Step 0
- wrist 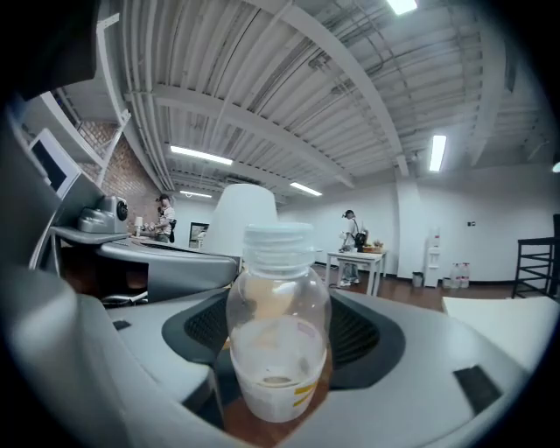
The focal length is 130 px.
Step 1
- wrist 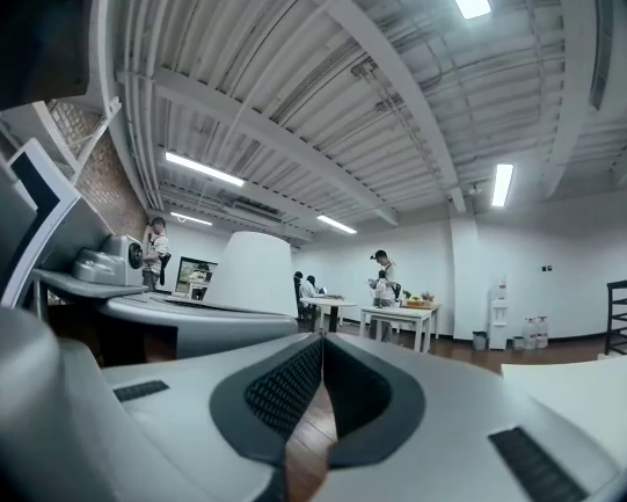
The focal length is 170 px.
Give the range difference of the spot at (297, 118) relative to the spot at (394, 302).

-1.3 feet

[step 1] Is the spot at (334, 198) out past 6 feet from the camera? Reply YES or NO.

YES

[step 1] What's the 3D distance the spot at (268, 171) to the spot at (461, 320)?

14.7 feet

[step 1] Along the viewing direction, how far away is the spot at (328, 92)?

4.7 feet

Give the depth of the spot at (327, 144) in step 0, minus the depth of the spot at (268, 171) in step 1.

-1.8 feet

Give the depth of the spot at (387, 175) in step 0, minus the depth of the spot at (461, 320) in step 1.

1.4 feet

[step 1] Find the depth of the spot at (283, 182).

10.9 feet

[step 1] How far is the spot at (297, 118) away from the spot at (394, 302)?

9.0 feet

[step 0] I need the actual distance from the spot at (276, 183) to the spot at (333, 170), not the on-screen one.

5.7 feet

